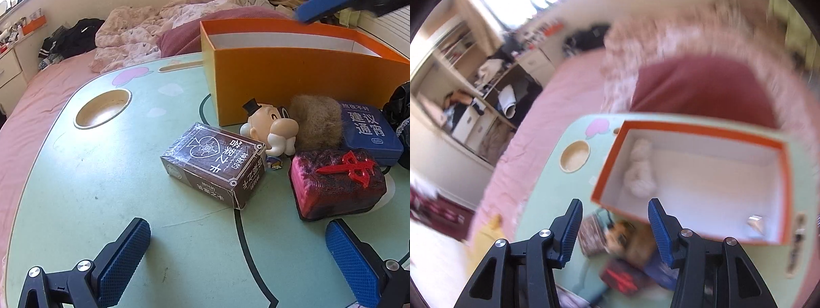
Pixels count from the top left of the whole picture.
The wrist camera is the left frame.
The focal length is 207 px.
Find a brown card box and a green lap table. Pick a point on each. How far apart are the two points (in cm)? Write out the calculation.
Brown card box: pixel (216, 163), depth ≈ 11.6 cm
Green lap table: pixel (103, 178), depth ≈ 13.6 cm
Difference in the image plane ≈ 9.0 cm
Depth difference = 13.6 - 11.6 = 2.0 cm
Distance = √(difference in the image plane² + depth difference²) = √(9.0² + 2.0²) = 9.2 cm
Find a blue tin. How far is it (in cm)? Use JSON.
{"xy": [370, 132], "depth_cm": 12.9}
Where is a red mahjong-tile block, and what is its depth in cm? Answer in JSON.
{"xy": [336, 183], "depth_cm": 10.0}
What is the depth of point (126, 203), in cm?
12.4
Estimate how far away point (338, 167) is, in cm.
10.4
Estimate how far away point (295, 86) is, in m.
0.144
